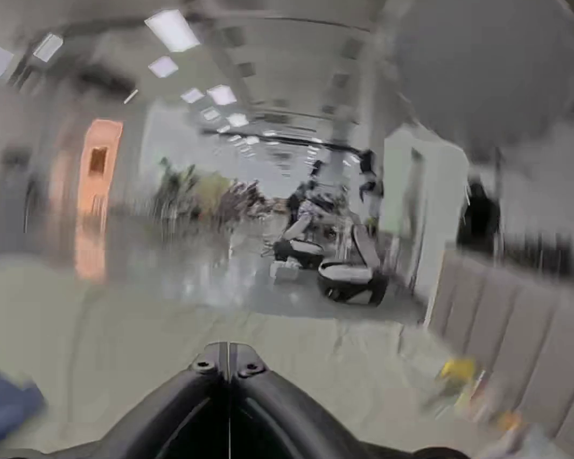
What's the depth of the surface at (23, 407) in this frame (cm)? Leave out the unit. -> 38.2
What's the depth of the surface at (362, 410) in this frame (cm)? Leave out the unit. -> 65.8
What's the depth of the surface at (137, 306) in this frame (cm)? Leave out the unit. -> 107.9
